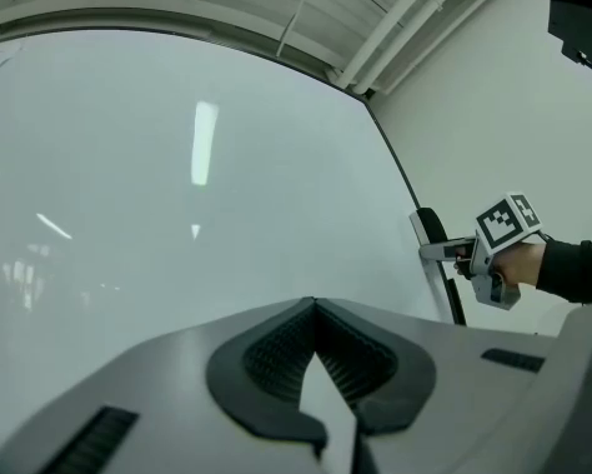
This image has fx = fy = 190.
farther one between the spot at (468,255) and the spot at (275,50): The spot at (275,50)
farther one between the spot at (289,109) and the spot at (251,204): The spot at (289,109)
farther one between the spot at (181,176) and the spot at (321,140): The spot at (321,140)
